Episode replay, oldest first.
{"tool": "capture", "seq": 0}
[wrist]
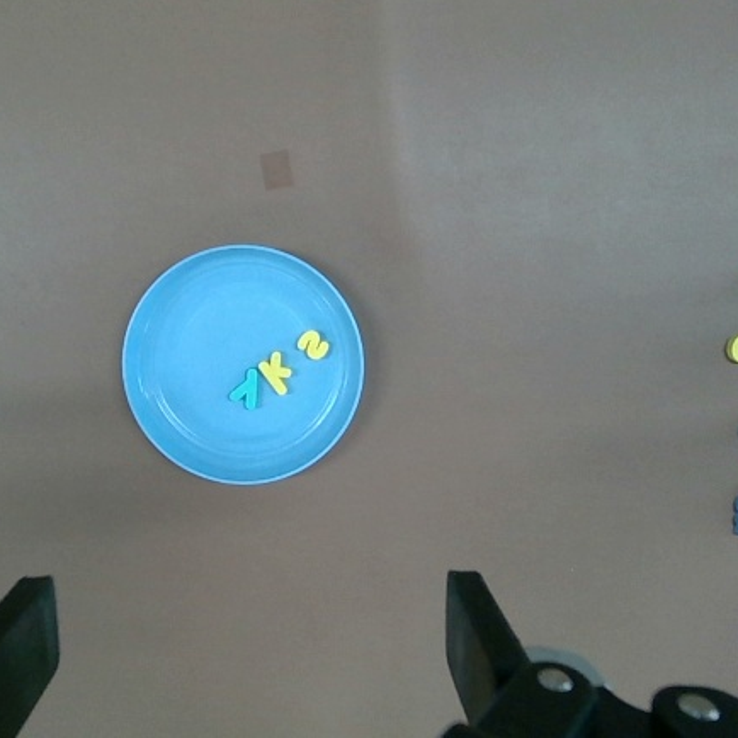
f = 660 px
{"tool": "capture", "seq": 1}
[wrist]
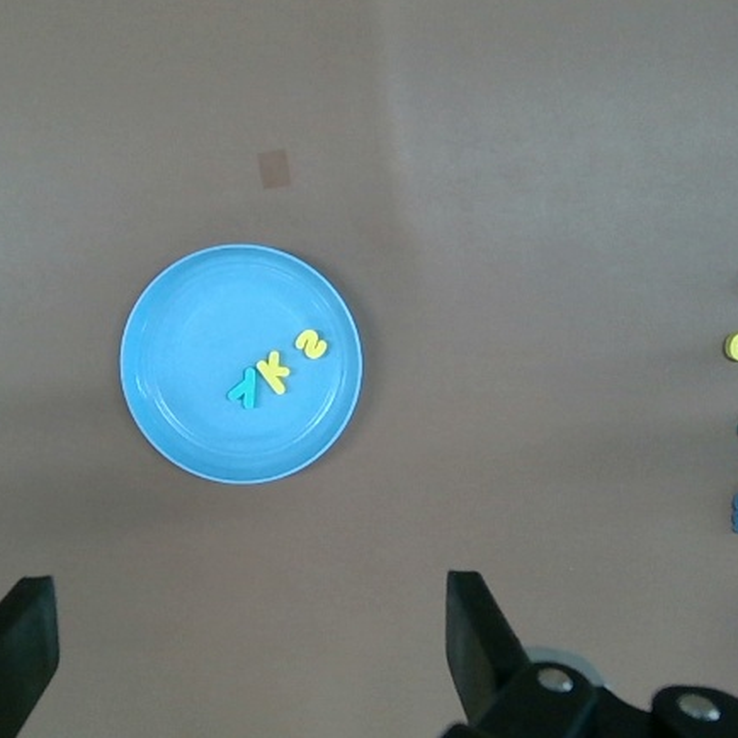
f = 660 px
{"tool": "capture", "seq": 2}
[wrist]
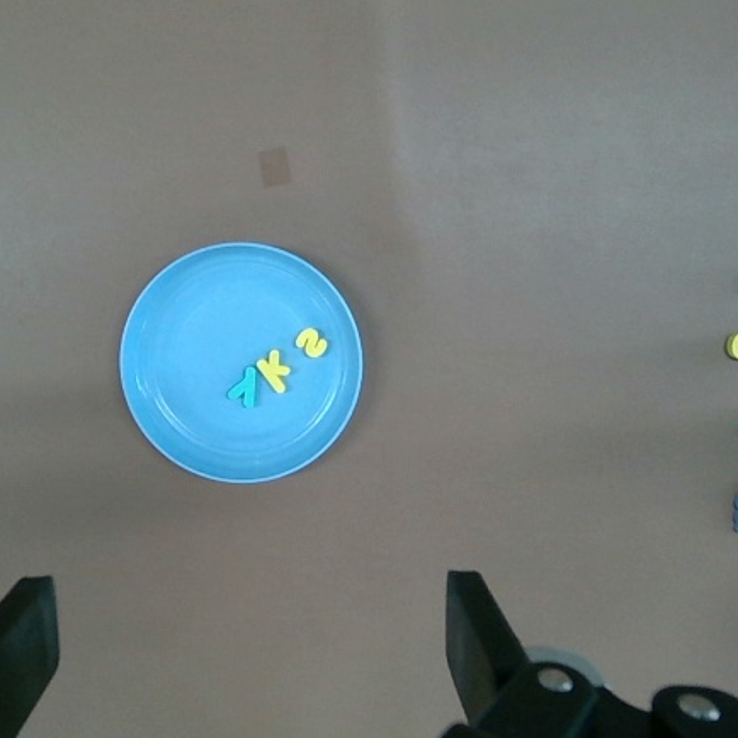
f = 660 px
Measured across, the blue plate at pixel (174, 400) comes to 19.9 cm.
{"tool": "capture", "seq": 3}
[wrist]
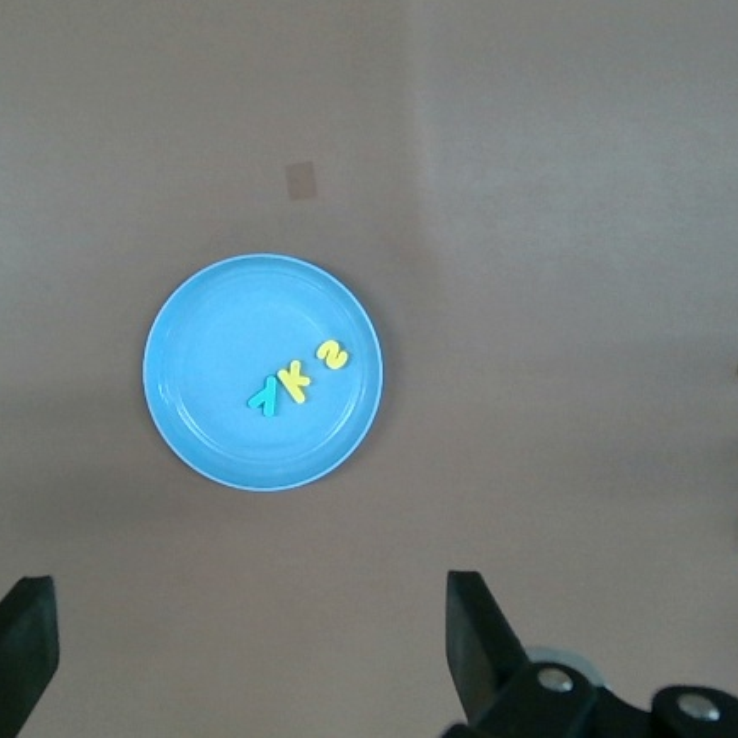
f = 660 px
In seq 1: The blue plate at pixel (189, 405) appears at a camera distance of 55.8 cm.
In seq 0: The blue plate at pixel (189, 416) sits 55.8 cm from the camera.
